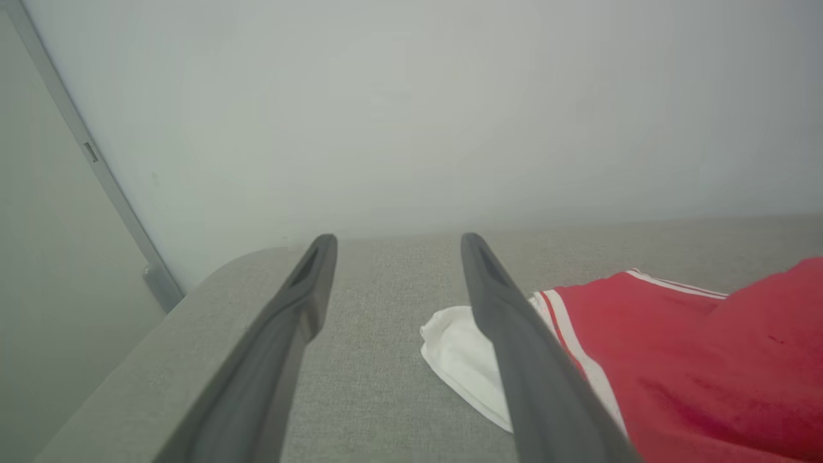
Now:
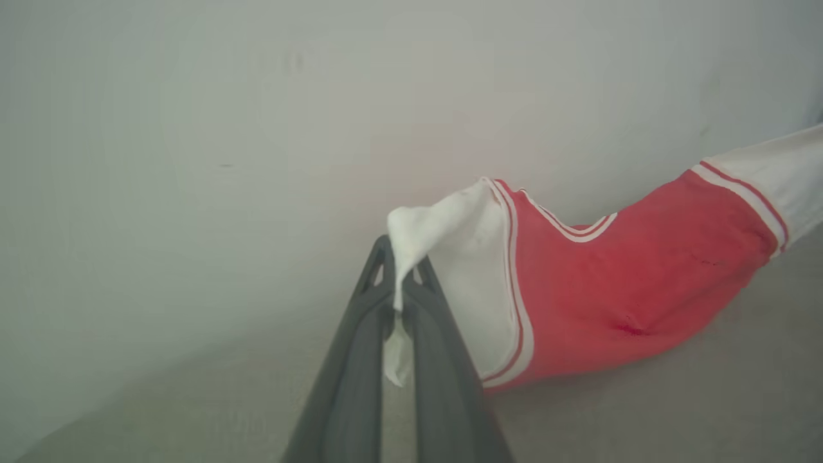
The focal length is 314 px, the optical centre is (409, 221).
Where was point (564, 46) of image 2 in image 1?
[706, 14]
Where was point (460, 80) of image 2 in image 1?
[589, 43]
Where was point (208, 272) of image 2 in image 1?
[351, 190]
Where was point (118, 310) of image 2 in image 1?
[286, 209]
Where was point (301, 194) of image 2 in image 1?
[431, 136]
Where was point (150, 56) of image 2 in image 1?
[345, 16]
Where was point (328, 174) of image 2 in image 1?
[455, 121]
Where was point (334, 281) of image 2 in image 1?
[442, 218]
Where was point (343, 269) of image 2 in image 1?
[452, 209]
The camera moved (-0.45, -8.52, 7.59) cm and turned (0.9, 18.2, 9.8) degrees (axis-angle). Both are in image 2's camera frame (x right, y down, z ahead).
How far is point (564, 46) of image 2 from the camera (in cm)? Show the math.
Same point in image 1: (706, 14)
Lens distortion: too large to triangulate
Depth by eye: about 41.5 cm
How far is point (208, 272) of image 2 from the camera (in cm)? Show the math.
Same point in image 1: (351, 190)
Lens distortion: small
With the camera's turn undone = (351, 190) rotated by (-0.9, -18.2, -9.8) degrees = (233, 212)
Shift in y = 212 - 272 = -60 px
Pixels from centre = 212 - 221 = -9 px
Depth = (focal length * move down - pixels from centre * move ahead) / shift = (314 * (-8.52) - (-9) * 7.59) / (-60) = (-2675.28 - (-68.31)) / (-60) = -2606.97 / (-60) = 43.4 cm
